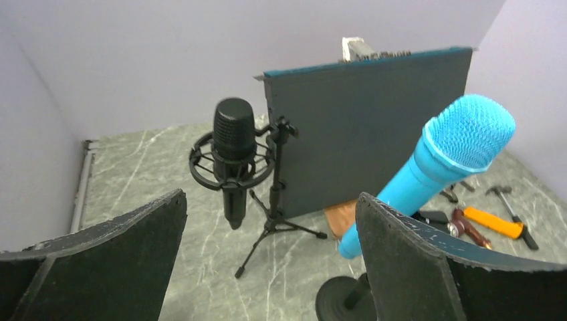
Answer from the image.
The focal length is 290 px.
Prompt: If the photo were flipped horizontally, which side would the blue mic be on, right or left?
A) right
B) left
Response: B)

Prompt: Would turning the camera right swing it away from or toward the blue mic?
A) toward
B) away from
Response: A)

